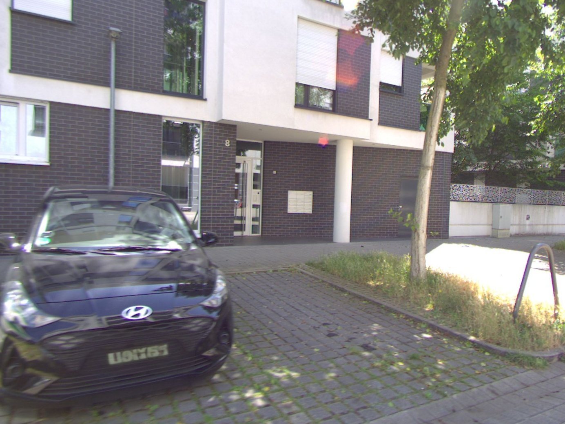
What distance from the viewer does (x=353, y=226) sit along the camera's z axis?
44.9 feet

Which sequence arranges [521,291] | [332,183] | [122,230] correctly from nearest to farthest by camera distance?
[122,230] < [521,291] < [332,183]

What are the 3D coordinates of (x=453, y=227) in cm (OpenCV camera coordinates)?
(642, 58, 1475)

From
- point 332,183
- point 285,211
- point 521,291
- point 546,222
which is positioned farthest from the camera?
point 546,222

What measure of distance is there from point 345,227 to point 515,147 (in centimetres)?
943

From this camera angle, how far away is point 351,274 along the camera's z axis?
7.03 metres

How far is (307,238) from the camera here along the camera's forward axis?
483 inches

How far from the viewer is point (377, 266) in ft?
23.4

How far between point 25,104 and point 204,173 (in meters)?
3.91

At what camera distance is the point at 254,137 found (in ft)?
42.5

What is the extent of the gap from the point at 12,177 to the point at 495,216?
15.6 metres

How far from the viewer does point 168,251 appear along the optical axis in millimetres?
3569

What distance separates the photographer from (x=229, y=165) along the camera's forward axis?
1040 centimetres

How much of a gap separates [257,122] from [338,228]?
4118mm

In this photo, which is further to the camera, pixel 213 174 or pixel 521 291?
pixel 213 174

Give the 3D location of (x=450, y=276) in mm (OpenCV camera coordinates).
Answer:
(2742, 1011, 6434)

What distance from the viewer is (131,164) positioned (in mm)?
9296

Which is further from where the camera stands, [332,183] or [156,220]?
[332,183]

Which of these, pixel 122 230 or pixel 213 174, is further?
pixel 213 174

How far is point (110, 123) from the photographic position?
8.82 metres

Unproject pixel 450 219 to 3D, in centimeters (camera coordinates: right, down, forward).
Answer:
(629, 26, 1469)

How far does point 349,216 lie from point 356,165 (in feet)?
5.64

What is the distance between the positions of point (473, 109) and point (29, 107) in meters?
8.77
